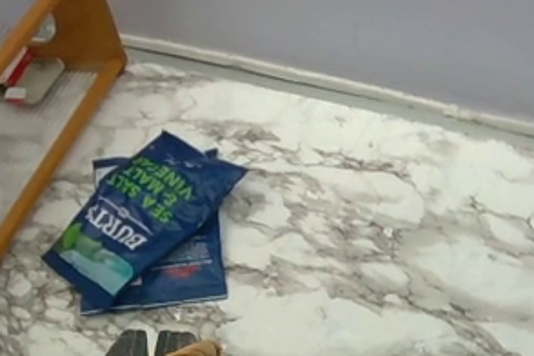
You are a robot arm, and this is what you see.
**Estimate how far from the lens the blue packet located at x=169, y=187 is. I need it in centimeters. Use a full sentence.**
From where the picture was taken, the blue packet located at x=169, y=187 is about 68.4 cm away.

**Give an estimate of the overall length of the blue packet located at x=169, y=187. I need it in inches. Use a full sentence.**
The true length of the blue packet located at x=169, y=187, not its pixel size, is 7.1 in.

